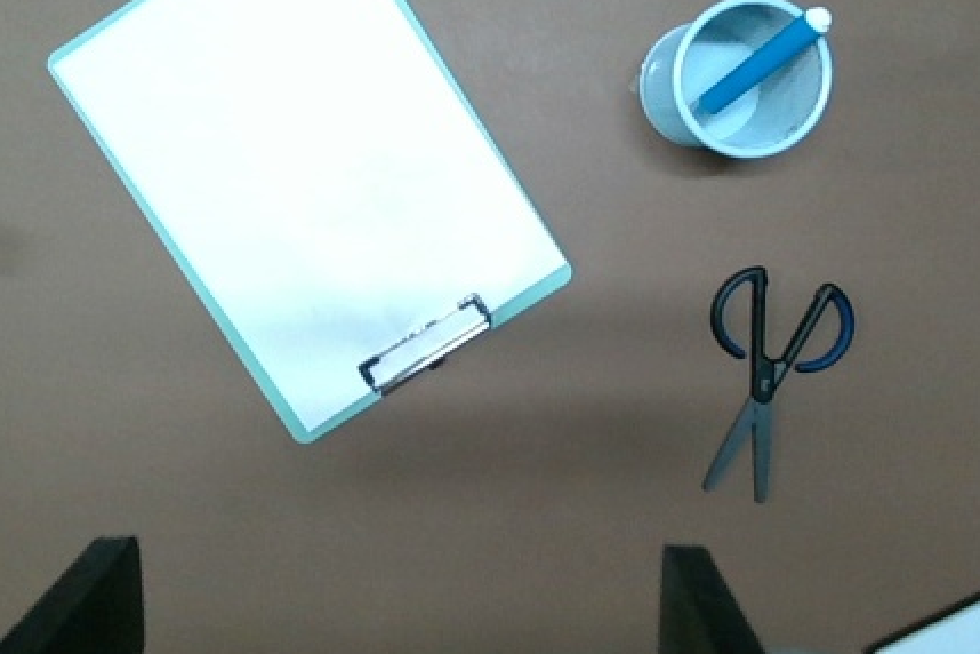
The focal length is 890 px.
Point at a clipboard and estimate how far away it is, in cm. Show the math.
Position in the image: (270, 101)
Opposite edges: (170, 253), (450, 76)
Size in the image = sqrt((450 - 170)**2 + (253 - 76)**2) = 331 px
Real size ~ 22.1 cm
Distance from the camera = focal length * real size / size in the image = 890 * 22.1 / 331 = 59.4 cm
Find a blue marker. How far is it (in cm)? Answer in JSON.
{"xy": [809, 24], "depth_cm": 47.0}
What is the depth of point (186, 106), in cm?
58.3
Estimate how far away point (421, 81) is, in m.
0.58
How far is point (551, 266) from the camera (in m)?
0.59
